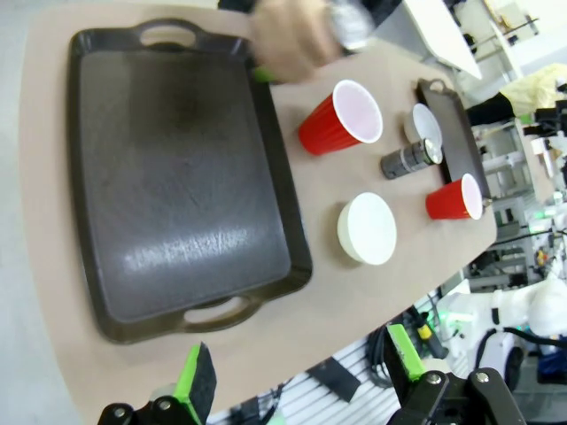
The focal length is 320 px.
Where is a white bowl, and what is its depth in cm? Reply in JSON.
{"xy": [367, 229], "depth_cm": 51.4}
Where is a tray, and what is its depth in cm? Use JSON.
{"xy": [190, 225], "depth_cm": 38.3}
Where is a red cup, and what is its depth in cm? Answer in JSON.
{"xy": [347, 119], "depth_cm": 45.2}
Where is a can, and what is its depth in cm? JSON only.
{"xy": [422, 154], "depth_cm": 53.3}
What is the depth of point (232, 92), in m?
0.449
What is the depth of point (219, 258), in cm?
39.8
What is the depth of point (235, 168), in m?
0.432
